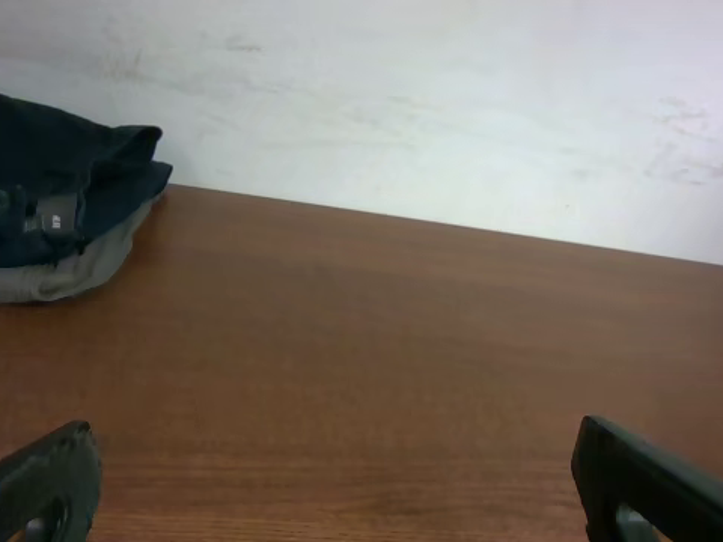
depth from camera for the point at <178, 80>
Measure in inches.
21.0 in
Between the point at <249, 155> and the point at <558, 344>, which is nearer the lens?
The point at <558, 344>
What depth would a depth sensor at the camera report for the point at <630, 521> in inches?
3.3 in
i need the depth for the point at <136, 142>
Measure in inches.
19.1 in
